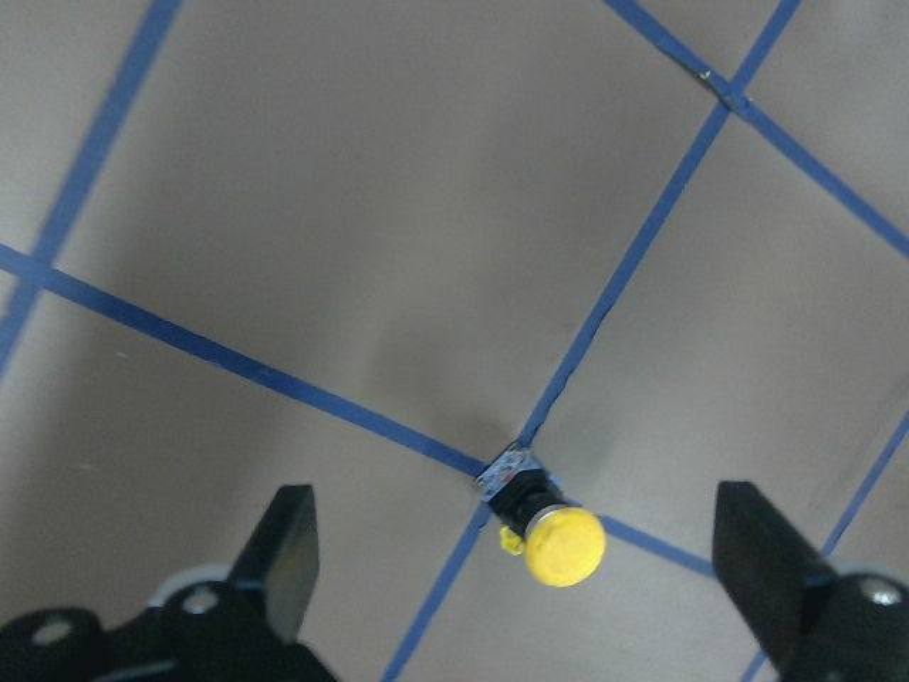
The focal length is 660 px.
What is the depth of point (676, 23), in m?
0.350
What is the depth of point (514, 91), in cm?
33.4
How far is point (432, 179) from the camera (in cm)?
33.3
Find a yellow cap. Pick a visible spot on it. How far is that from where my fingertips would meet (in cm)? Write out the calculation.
Where the fingertips would meet: at (513, 499), depth ≈ 15.9 cm
Yellow cap: at (565, 543), depth ≈ 32.7 cm
Ahead = object depth - fingertip depth = 32.7 - 15.9 = 16.8 cm
Right of the fingertips ≈ 3.8 cm
Down from the fingertips ≈ 6.2 cm
Straight-line distance = √(ahead² + right² + down²) = √(16.8² + 3.8² + 6.2²) = 18.3 cm
